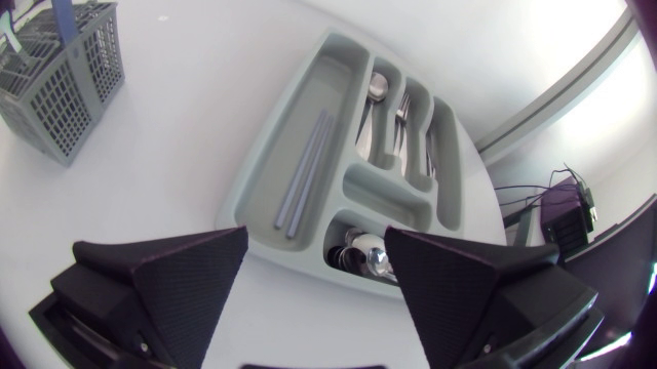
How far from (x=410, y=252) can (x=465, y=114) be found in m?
0.80

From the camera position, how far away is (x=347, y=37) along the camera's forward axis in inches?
13.37

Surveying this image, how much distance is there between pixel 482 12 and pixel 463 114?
1.236 feet

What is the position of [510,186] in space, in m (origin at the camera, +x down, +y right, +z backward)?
(0.059, 0.859, -0.787)

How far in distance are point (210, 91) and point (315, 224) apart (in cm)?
20.7

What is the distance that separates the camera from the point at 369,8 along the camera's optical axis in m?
0.48

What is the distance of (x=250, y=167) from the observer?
196 mm

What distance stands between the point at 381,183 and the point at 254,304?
18.2 centimetres

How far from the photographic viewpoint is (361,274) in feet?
0.70

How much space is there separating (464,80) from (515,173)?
57.1cm

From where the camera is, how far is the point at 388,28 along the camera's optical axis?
512 mm

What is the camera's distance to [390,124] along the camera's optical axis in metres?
0.33

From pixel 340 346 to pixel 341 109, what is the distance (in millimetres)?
300

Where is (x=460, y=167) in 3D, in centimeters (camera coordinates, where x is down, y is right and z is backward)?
(-0.8, 22.1, -31.9)

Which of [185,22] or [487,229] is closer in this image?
[185,22]

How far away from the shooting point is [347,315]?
207mm

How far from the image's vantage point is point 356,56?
1.181 feet

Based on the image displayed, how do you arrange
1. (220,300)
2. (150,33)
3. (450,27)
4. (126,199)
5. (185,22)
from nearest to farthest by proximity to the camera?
(220,300) → (126,199) → (150,33) → (185,22) → (450,27)

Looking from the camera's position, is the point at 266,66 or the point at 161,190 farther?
the point at 266,66

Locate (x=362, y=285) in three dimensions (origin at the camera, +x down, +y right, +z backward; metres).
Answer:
(0.105, 0.041, -0.197)

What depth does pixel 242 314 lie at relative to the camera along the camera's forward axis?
0.563ft

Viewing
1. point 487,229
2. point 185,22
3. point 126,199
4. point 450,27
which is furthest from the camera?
point 450,27

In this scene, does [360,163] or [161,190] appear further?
[360,163]
